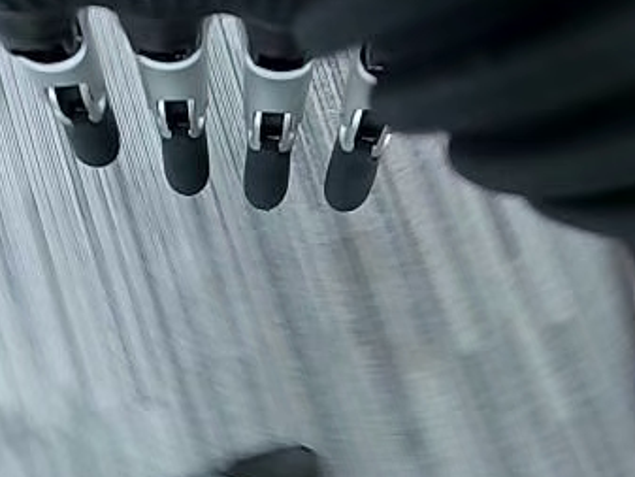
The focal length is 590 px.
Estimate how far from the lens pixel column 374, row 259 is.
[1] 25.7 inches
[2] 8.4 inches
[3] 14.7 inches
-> 1
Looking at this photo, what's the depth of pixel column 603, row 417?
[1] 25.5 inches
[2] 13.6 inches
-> 1
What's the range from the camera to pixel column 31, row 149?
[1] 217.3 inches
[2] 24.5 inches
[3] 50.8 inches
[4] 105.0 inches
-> 2
